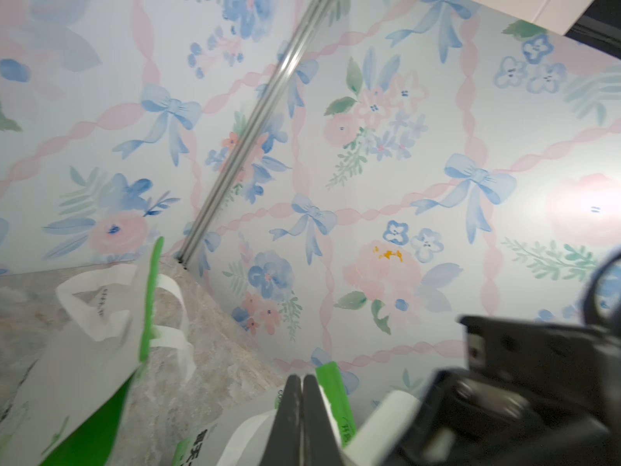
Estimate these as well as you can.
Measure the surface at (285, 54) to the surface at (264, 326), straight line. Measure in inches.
28.5
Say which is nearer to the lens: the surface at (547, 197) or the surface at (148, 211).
surface at (547, 197)
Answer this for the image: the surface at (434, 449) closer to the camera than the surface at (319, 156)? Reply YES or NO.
YES
